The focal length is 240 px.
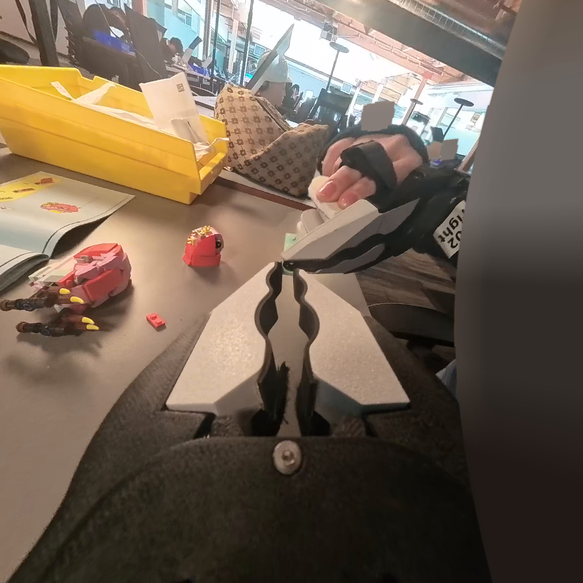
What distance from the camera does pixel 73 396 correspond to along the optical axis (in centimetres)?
15.6

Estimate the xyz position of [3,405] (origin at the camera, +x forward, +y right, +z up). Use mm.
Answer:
(142, -168, -66)

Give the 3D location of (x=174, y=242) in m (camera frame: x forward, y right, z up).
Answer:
(0.322, -0.155, 0.064)

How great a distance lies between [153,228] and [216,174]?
0.203 m

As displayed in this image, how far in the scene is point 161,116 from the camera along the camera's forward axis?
470 millimetres

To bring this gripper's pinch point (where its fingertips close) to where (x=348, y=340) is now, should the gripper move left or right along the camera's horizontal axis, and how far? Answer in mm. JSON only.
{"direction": "right", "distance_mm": 19}

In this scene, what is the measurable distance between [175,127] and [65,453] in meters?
0.497

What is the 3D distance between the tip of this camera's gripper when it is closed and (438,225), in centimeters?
15.5

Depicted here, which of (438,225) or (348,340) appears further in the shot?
(438,225)

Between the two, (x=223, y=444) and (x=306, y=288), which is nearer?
(x=223, y=444)

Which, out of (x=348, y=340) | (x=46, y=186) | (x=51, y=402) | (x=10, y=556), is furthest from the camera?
(x=46, y=186)

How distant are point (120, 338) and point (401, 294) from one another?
1.916 meters

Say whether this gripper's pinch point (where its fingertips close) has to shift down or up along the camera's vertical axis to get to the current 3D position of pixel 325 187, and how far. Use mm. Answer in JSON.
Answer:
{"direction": "up", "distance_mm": 53}

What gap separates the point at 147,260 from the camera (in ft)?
0.915

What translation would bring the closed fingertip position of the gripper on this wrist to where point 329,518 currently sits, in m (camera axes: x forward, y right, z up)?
(-0.110, 0.006, -0.054)

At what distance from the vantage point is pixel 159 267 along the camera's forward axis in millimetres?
276

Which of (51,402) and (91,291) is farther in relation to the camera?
(91,291)

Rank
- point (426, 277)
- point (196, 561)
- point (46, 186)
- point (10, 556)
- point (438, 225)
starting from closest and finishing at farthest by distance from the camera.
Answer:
point (196, 561) → point (10, 556) → point (438, 225) → point (46, 186) → point (426, 277)

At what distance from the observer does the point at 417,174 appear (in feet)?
0.512

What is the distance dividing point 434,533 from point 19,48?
3.239m

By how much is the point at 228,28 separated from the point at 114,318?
269.61 inches

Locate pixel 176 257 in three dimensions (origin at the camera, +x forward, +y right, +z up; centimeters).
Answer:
(30.0, -14.1, 4.2)

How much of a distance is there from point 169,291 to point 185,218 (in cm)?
17.9

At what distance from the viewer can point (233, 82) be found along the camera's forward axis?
15.142ft

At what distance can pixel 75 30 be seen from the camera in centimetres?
249.2

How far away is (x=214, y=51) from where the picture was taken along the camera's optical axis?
4556mm

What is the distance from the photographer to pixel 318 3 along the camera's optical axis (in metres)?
4.595
